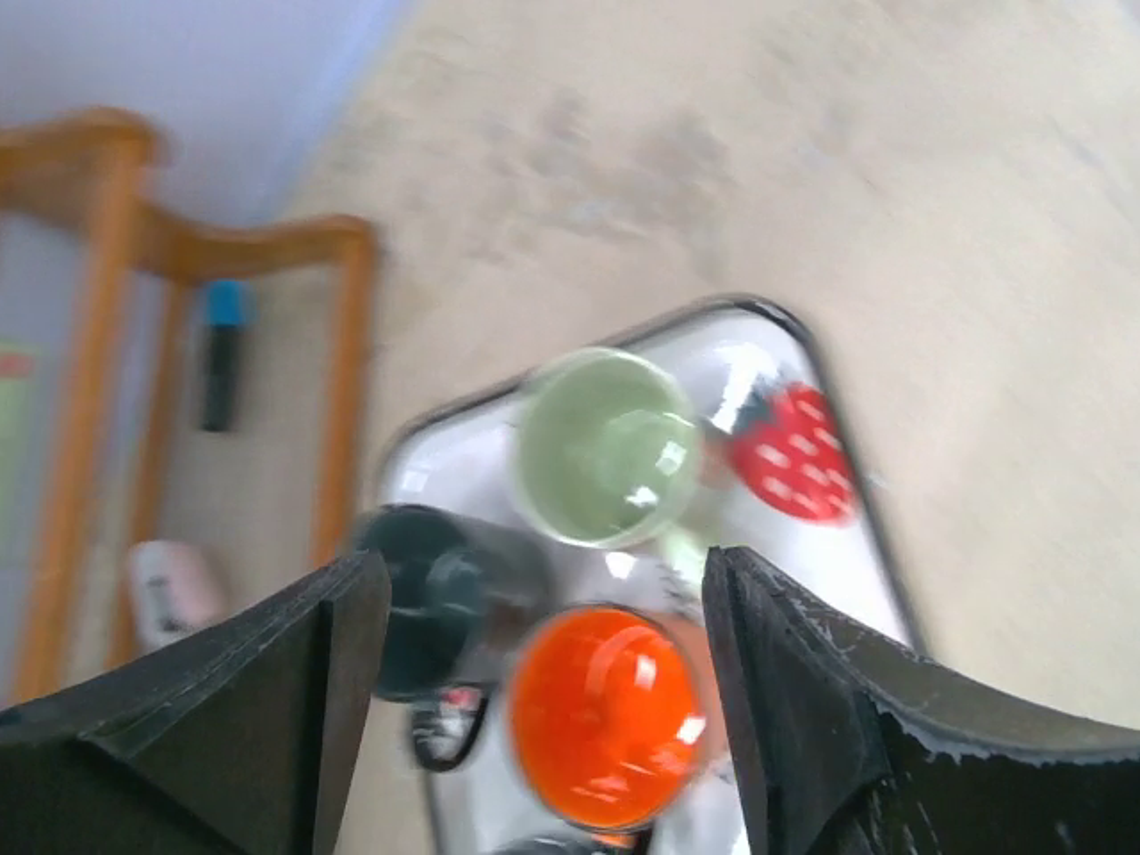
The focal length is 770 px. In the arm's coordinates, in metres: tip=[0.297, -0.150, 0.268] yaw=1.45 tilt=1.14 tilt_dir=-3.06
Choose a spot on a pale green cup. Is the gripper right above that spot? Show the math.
Pale green cup: pixel (602, 446)
Spot straight below the gripper: (778, 611)
Gap right in the picture ≈ -0.075 m
Gap up in the picture ≈ 0.081 m
Picture right, in the arm's axes = (cos(yaw), sin(yaw)) = (cos(1.45), sin(1.45)) = (0.121, 0.993)
Picture up, in the arm's axes = (-sin(yaw), cos(yaw)) = (-0.993, 0.121)
Move = gap right · picture right + gap up · picture up = -0.075 · (0.121, 0.993) + 0.081 · (-0.993, 0.121) = (-0.090, -0.065) m
Goal = tip + move = (0.297, -0.150) + (-0.090, -0.065) = (0.207, -0.215) m
Length of the move = √((-0.090)² + (-0.065)²) = 0.111 m
Lined up (within 0.02 m)? 0.111 ≥ 0.02, so no
